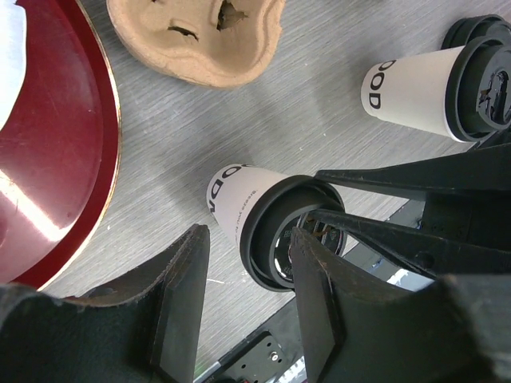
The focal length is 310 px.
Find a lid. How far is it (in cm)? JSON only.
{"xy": [477, 103], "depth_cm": 25.2}
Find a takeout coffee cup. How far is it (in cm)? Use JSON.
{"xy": [256, 203], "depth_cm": 20.6}
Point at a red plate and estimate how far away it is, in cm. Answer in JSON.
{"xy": [61, 133], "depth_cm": 22.7}
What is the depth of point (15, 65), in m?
0.172
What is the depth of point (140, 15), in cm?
19.6
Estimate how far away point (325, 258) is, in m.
0.100
